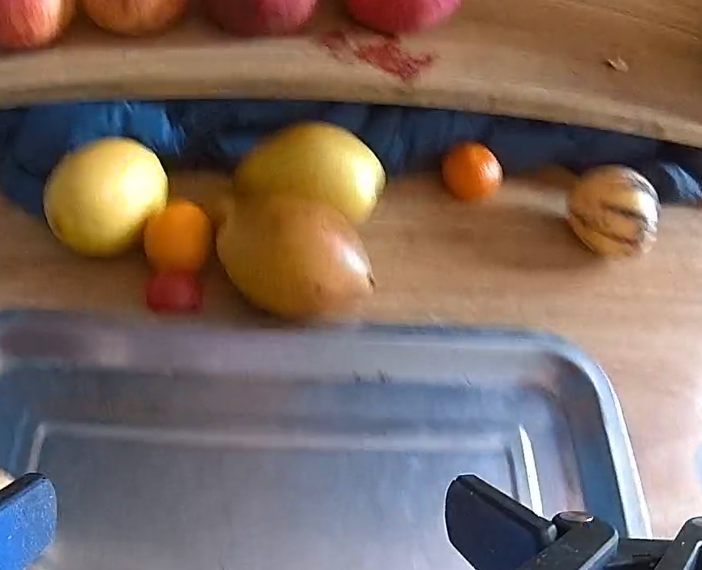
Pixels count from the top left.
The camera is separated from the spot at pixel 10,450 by 0.218 metres.
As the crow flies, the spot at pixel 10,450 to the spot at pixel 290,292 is 0.137 metres.
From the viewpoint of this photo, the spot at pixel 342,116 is 0.331 metres away.
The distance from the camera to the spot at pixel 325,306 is 0.259 metres.
